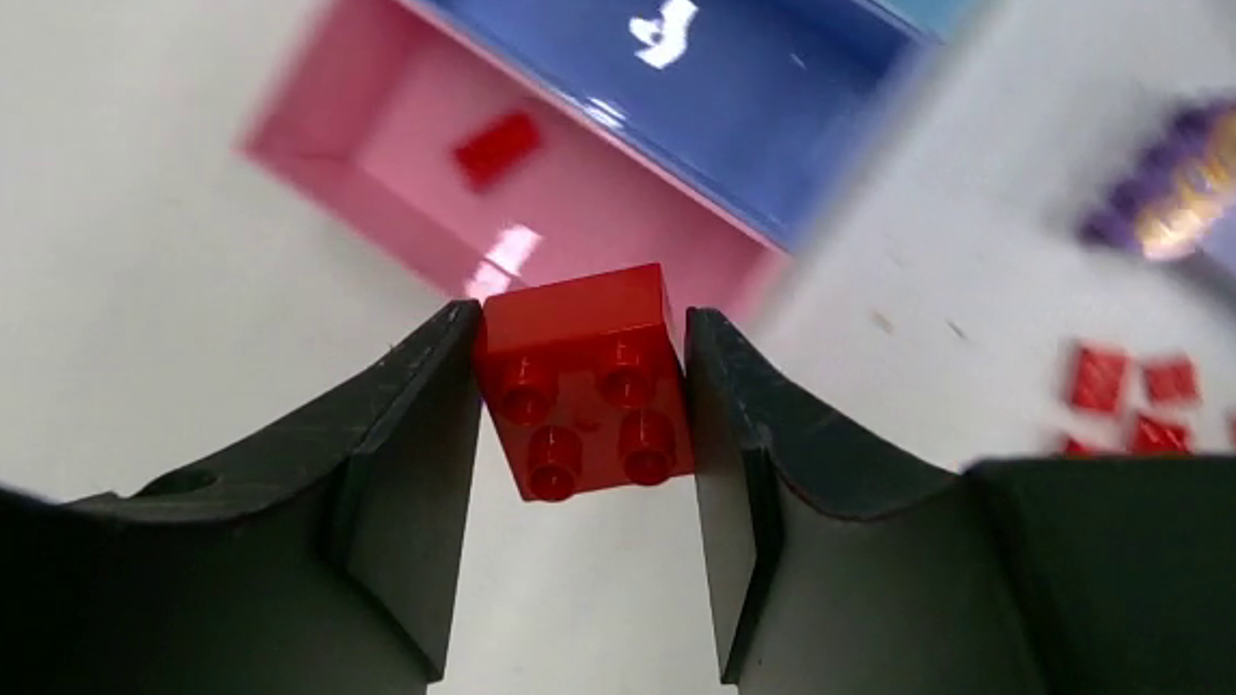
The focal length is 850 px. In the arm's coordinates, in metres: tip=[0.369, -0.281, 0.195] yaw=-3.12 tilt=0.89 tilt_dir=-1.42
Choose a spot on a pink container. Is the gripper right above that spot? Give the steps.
Pink container: at (380, 98)
Spot straight below the gripper: (581, 321)
Error right in the image: about -0.114 m
Error up in the image: about 0.066 m
Image right, in the arm's axes = (cos(yaw), sin(yaw)) = (cos(-3.12), sin(-3.12)) = (-1.000, -0.022)
Image up, in the arm's axes = (-sin(yaw), cos(yaw)) = (0.022, -1.000)
Move = error right * image right + error up * image up = -0.114 * (-1.000, -0.022) + 0.066 * (0.022, -1.000) = (0.115, -0.063) m
Goal = tip + move = (0.369, -0.281) + (0.115, -0.063) = (0.484, -0.344) m
Length of the move = sqrt(0.115^2 + (-0.063)^2) = 0.131 m
Lined up (within 0.02 m)? 0.131 >= 0.02, so no
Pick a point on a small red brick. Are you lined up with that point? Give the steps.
Small red brick: at (1157, 434)
Spot straight below the gripper: (581, 321)
Error right in the image: about 0.175 m
Error up in the image: about -0.060 m
Image right, in the arm's axes = (cos(yaw), sin(yaw)) = (cos(-3.12), sin(-3.12)) = (-1.000, -0.022)
Image up, in the arm's axes = (-sin(yaw), cos(yaw)) = (0.022, -1.000)
Move = error right * image right + error up * image up = 0.175 * (-1.000, -0.022) + (-0.060) * (0.022, -1.000) = (-0.176, 0.056) m
Goal = tip + move = (0.369, -0.281) + (-0.176, 0.056) = (0.193, -0.225) m
Length of the move = sqrt((-0.176)^2 + 0.056^2) = 0.185 m
Lined up (within 0.02 m)? 0.185 >= 0.02, so no
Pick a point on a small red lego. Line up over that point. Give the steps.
Small red lego: at (1099, 368)
Spot straight below the gripper: (581, 321)
Error right in the image: about 0.154 m
Error up in the image: about -0.035 m
Image right, in the arm's axes = (cos(yaw), sin(yaw)) = (cos(-3.12), sin(-3.12)) = (-1.000, -0.022)
Image up, in the arm's axes = (-sin(yaw), cos(yaw)) = (0.022, -1.000)
Move = error right * image right + error up * image up = 0.154 * (-1.000, -0.022) + (-0.035) * (0.022, -1.000) = (-0.155, 0.032) m
Goal = tip + move = (0.369, -0.281) + (-0.155, 0.032) = (0.214, -0.249) m
Length of the move = sqrt((-0.155)^2 + 0.032^2) = 0.158 m
Lined up to begin with (within 0.02 m)? 0.158 >= 0.02, so no
